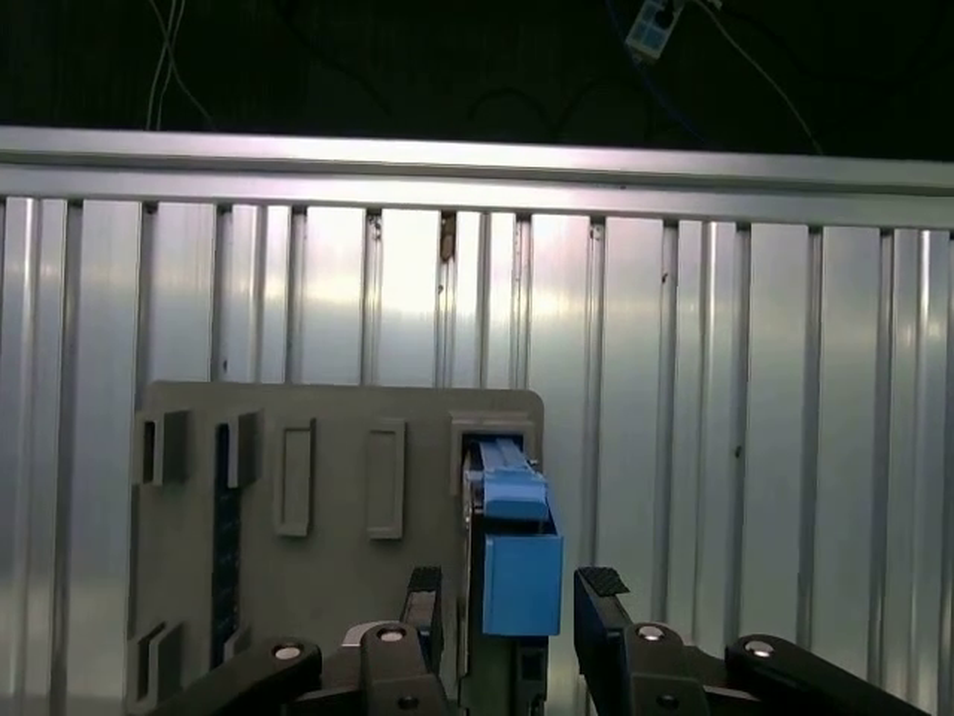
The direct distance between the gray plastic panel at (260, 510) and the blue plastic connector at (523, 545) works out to 0.195 meters.
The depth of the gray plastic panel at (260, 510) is 0.304 meters.
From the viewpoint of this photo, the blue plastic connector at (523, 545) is 0.155 meters away.
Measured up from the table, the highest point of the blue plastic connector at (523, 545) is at 0.166 meters.
